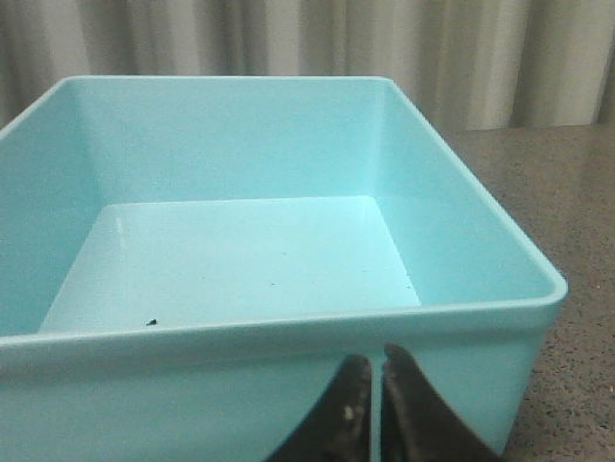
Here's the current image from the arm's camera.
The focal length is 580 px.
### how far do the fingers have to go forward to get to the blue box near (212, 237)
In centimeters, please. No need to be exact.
31

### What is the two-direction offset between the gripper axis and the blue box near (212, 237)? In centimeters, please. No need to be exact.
left 12, then down 6

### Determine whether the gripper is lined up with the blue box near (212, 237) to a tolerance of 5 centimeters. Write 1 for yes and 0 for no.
0

